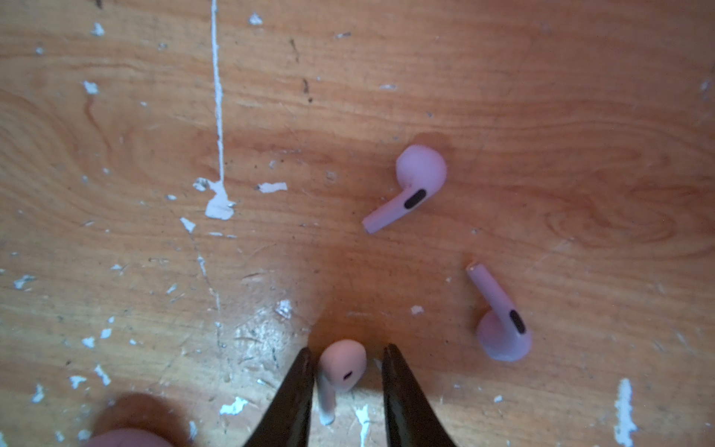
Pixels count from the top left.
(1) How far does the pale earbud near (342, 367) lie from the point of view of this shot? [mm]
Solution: Around 89mm.
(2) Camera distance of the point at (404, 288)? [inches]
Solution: Around 3.7in.
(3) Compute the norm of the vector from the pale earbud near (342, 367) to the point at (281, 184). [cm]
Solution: Around 6.5cm.
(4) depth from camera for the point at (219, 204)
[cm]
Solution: Around 9.2cm.
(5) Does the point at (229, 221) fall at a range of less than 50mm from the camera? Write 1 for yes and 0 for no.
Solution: 0
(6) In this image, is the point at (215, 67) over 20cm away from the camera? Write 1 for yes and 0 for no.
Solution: 0
